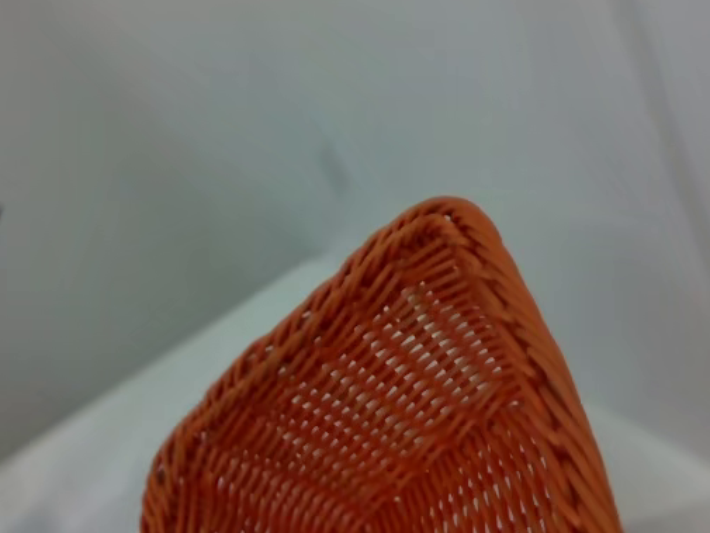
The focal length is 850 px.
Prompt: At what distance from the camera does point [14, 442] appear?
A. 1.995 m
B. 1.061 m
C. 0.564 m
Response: B.

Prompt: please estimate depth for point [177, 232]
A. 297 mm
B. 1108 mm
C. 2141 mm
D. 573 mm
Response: B.

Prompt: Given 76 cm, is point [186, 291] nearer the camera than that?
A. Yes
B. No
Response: B.

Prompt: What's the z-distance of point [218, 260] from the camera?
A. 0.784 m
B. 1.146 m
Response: B.

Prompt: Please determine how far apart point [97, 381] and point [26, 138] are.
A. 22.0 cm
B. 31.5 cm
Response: B.

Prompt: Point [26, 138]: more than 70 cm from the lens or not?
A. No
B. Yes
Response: B.

